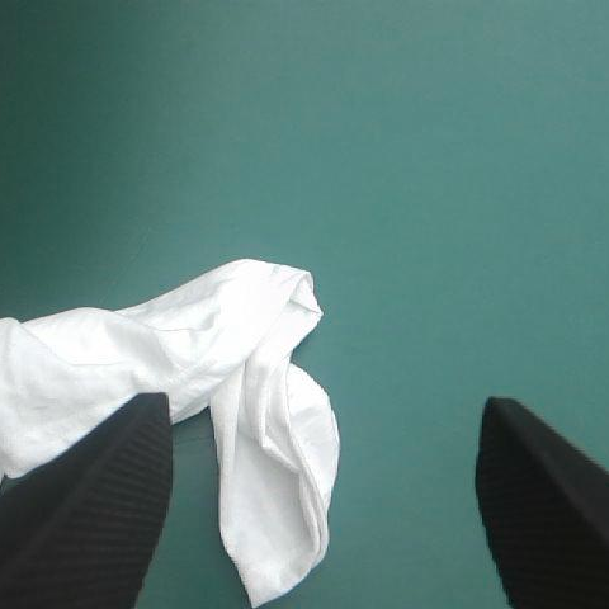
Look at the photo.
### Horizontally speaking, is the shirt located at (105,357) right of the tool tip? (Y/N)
N

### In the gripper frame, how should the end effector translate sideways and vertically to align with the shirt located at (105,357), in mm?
117 mm left, then 87 mm down

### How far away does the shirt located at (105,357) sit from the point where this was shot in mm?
roughly 338 mm

